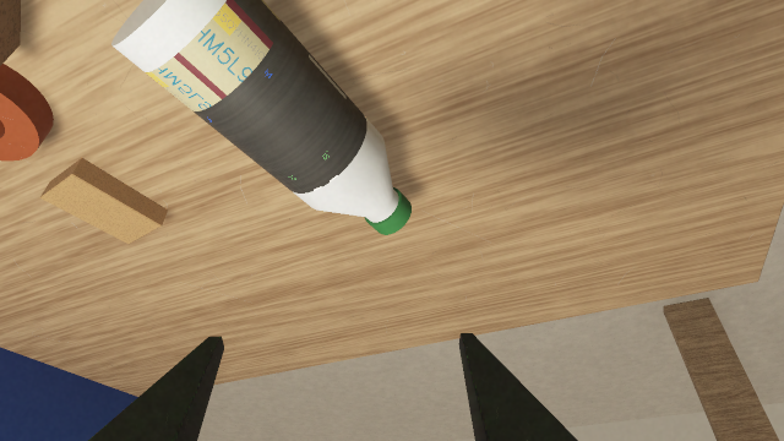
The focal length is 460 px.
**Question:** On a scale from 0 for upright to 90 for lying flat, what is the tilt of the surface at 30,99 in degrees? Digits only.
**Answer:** 0

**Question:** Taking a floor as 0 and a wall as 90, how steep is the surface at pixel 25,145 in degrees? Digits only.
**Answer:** 0

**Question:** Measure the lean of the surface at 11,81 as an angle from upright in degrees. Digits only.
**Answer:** 0

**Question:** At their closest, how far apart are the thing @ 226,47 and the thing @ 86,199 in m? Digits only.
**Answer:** 0.130

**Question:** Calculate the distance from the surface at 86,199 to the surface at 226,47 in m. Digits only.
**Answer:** 0.201

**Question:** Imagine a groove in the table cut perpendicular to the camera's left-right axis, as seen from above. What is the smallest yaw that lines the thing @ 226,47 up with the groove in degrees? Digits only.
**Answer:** 33

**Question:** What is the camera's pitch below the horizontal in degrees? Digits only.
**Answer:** 39

